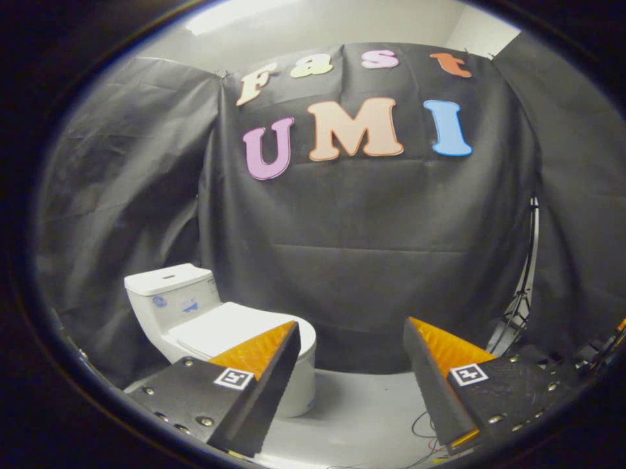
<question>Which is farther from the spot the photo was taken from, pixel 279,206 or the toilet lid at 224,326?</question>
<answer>Pixel 279,206.</answer>
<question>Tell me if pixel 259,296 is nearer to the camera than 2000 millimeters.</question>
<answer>Yes.</answer>
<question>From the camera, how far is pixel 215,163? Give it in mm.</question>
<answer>1022 millimeters.</answer>
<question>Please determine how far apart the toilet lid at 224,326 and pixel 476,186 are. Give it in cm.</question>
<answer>107.2 centimeters.</answer>
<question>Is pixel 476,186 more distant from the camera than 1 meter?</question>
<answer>No.</answer>
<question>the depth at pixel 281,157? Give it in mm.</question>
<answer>878 millimeters.</answer>
